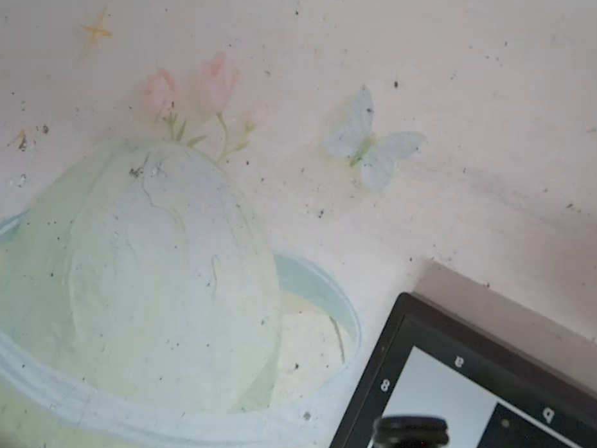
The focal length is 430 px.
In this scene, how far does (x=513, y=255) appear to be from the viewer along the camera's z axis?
14.7 centimetres

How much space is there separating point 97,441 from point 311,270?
0.457 feet

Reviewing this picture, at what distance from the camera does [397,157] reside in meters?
0.181

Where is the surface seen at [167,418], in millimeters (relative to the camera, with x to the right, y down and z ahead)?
(-58, 86, 220)

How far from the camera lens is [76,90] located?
0.302 m

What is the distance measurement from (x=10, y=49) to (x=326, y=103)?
0.242 m

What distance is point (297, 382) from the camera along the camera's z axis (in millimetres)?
187

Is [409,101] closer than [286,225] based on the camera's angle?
Yes

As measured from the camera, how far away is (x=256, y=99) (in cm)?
22.8

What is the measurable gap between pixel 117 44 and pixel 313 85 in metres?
0.137

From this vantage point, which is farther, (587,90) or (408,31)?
(408,31)

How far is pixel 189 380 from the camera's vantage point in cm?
21.8

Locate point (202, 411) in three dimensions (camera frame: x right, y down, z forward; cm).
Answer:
(-4.0, 8.0, 21.0)

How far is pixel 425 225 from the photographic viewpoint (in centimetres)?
16.8

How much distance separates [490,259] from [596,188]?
0.149 feet

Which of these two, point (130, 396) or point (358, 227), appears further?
point (130, 396)

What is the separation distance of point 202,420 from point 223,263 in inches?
2.64

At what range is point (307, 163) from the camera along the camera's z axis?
20.4cm

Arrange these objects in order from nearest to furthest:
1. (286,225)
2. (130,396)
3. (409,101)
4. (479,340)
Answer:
(479,340) < (409,101) < (286,225) < (130,396)

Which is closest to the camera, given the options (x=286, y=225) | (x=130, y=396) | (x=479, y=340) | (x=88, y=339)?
(x=479, y=340)

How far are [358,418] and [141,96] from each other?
0.204m

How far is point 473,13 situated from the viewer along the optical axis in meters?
0.174

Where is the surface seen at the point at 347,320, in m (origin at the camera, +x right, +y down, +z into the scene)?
(0.021, 0.038, 0.179)
